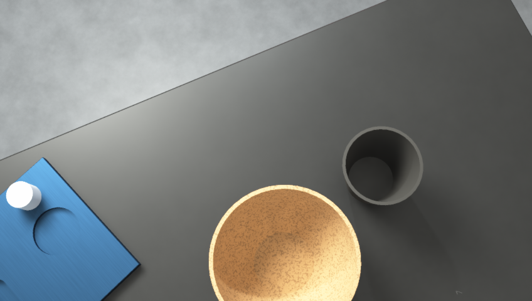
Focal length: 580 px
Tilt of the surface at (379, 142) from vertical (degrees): 9 deg
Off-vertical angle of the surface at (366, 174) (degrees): 90 deg
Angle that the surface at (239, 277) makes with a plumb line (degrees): 38 deg
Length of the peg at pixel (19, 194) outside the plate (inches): 1 inch
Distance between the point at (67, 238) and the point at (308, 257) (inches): 10 inches
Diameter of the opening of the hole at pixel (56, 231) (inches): 2 inches
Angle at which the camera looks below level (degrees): 77 deg
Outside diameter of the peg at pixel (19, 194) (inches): 1 inch
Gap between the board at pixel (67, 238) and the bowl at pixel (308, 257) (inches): 4 inches
